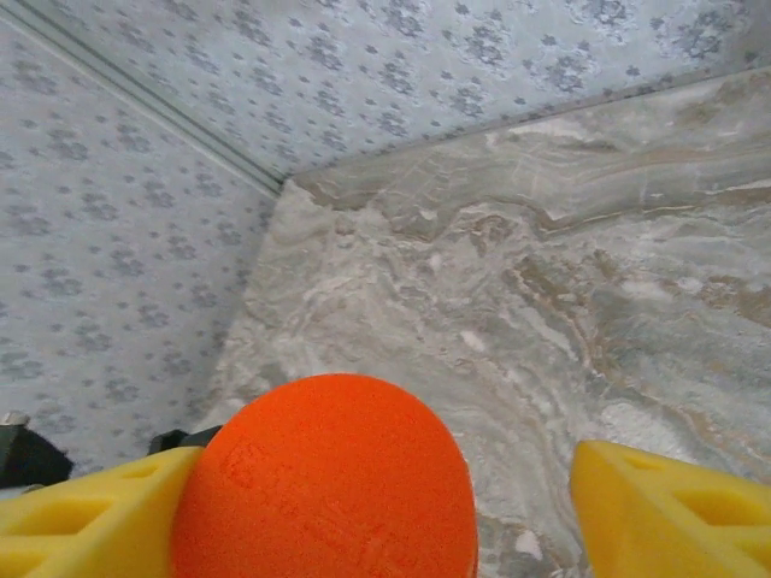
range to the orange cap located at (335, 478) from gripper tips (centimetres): 1.8
